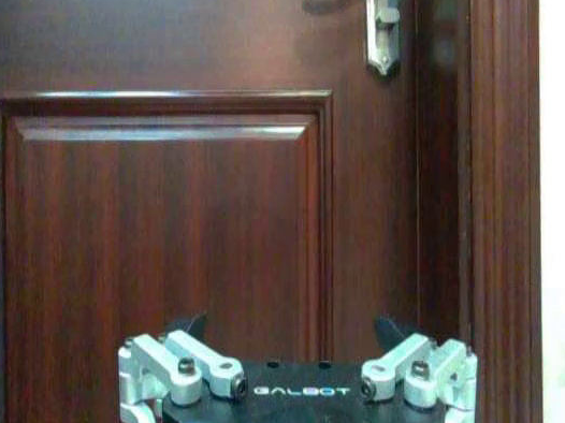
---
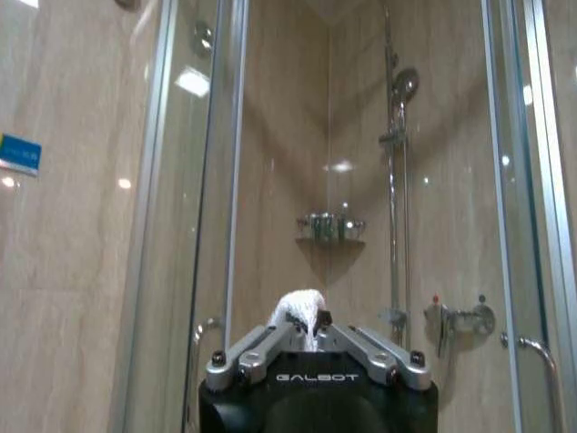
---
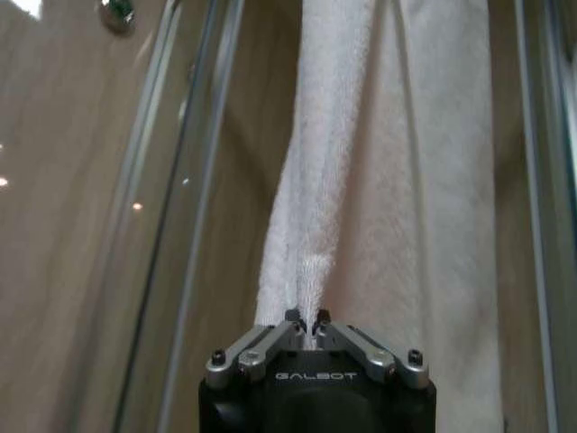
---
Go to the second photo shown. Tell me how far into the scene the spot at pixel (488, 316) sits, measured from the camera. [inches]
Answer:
36.4
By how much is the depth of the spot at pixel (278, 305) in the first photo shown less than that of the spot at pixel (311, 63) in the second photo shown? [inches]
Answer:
43.8
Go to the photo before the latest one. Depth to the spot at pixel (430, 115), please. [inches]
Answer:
46.0
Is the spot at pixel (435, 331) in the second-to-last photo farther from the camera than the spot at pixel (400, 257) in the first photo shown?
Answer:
yes
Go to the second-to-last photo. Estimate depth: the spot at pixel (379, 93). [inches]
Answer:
54.3
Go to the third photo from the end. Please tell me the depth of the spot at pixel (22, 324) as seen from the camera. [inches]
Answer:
18.0
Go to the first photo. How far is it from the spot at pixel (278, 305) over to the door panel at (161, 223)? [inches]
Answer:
7.0
